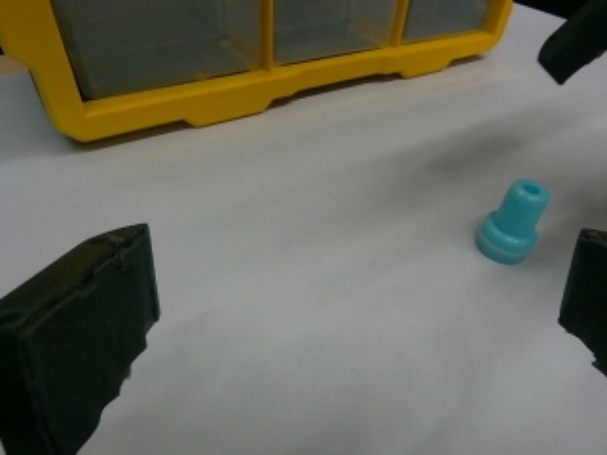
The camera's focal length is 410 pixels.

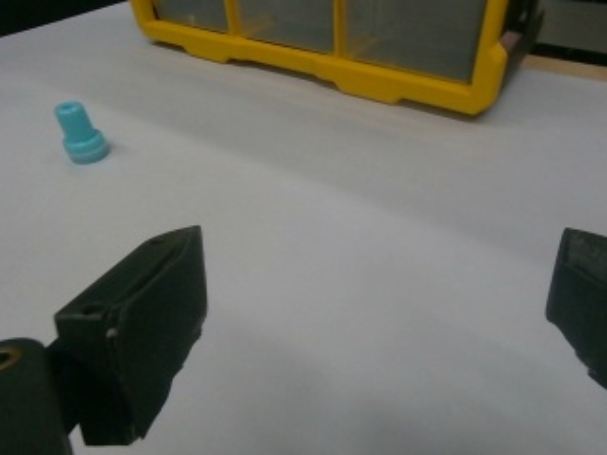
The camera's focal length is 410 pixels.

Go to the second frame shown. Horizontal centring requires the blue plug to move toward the right.
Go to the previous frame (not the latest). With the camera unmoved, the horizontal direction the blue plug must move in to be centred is left.
